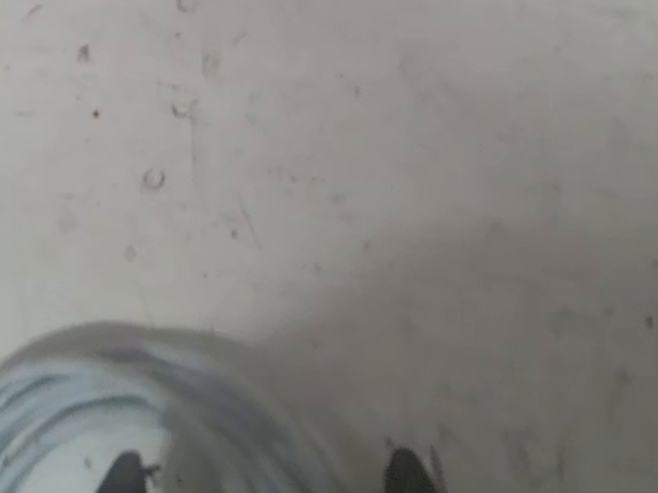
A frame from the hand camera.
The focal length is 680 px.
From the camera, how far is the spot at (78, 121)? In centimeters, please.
It's roughly 11.1 centimeters from the lens.

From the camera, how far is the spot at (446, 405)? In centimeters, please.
I'd say 10.7 centimeters.

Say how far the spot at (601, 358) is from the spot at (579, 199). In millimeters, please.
Looks like 21 millimeters.

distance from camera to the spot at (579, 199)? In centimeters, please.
Estimated at 10.5 centimeters.

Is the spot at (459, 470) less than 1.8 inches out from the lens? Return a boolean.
False

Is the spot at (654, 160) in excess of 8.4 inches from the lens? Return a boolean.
False

